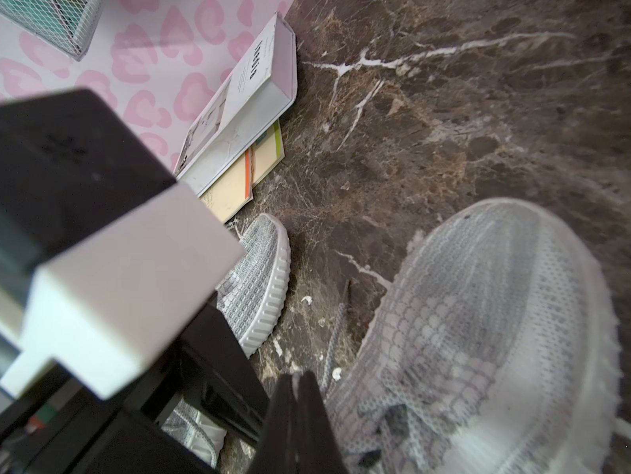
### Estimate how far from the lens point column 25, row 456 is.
6.2 centimeters from the camera.

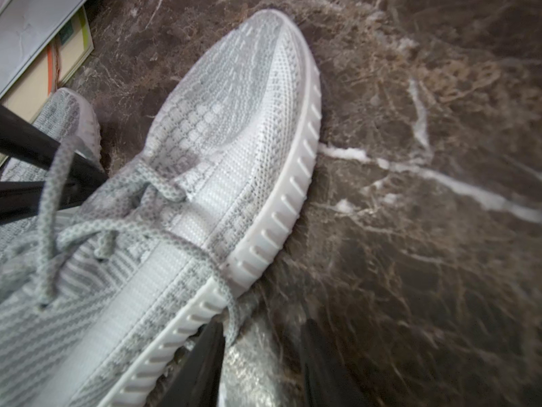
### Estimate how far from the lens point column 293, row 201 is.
10.1 centimeters from the camera.

